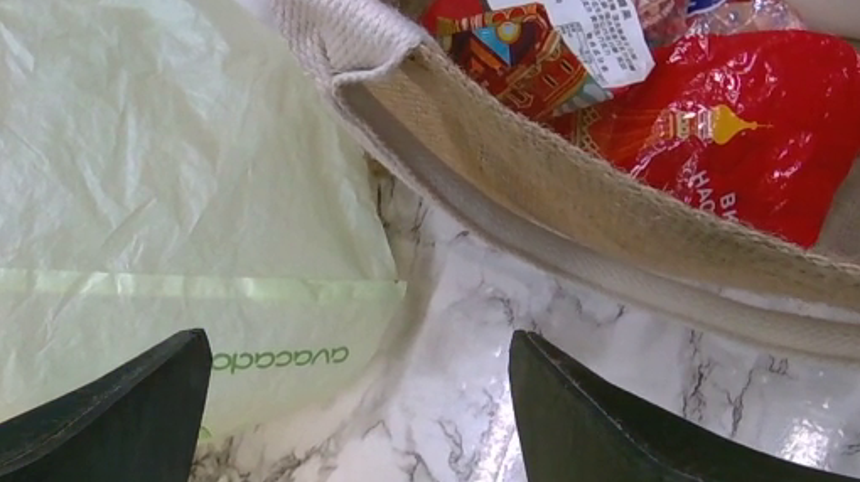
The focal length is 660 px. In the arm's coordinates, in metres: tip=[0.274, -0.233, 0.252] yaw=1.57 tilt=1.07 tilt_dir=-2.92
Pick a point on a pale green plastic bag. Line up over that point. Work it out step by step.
Pale green plastic bag: at (91, 164)
Going straight down, the gripper lands at: (523, 358)
Error right in the picture ≈ -0.148 m
Error up in the picture ≈ 0.079 m
Picture right, in the arm's axes = (cos(yaw), sin(yaw)) = (cos(1.57), sin(1.57)) = (0.001, 1.000)
Picture up, in the arm's axes = (-sin(yaw), cos(yaw)) = (-1.000, 0.001)
Move = error right × picture right + error up × picture up = -0.148 × (0.001, 1.000) + 0.079 × (-1.000, 0.001) = (-0.079, -0.148) m
Target = tip + move = (0.274, -0.233) + (-0.079, -0.148) = (0.195, -0.381) m
Distance to move = √((-0.079)² + (-0.148)²) = 0.168 m
Lined up to begin with (within 0.02 m)? 0.168 ≥ 0.02, so no
